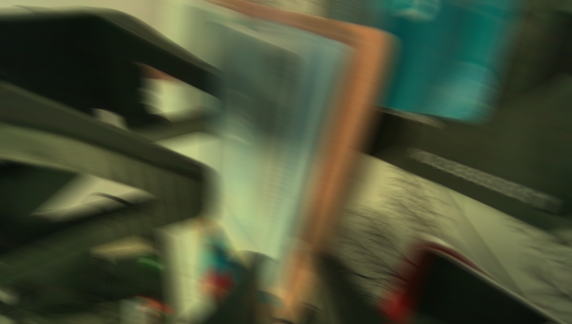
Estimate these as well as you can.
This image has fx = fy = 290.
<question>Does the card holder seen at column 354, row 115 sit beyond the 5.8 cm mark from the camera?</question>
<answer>Yes</answer>
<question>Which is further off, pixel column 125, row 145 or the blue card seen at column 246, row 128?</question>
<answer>The blue card seen at column 246, row 128</answer>
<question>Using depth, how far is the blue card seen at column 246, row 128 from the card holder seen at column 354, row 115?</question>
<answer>5.0 cm</answer>
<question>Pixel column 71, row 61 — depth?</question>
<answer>12.1 cm</answer>
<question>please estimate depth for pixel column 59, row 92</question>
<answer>11.8 cm</answer>
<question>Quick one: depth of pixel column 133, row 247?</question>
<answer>40.0 cm</answer>
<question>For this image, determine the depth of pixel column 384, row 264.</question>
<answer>7.8 cm</answer>
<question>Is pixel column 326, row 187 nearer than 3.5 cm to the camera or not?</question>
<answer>No</answer>
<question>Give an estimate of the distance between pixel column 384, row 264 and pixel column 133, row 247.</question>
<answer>41.2 cm</answer>
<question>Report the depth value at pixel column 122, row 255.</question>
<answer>37.0 cm</answer>
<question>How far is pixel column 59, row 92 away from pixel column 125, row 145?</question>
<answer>8.0 cm</answer>
